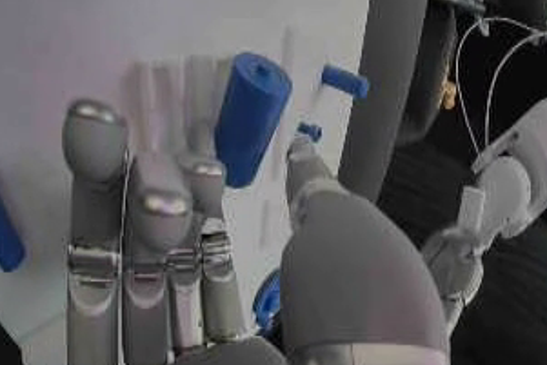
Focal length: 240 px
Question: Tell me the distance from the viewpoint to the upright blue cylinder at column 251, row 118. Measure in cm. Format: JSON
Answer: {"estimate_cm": 12.4}

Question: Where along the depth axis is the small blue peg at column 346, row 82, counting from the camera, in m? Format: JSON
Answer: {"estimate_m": 0.190}

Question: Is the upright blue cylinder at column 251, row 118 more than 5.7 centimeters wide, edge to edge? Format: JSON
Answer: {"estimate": false}

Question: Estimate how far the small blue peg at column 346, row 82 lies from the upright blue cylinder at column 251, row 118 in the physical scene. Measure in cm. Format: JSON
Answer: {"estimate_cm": 11.6}

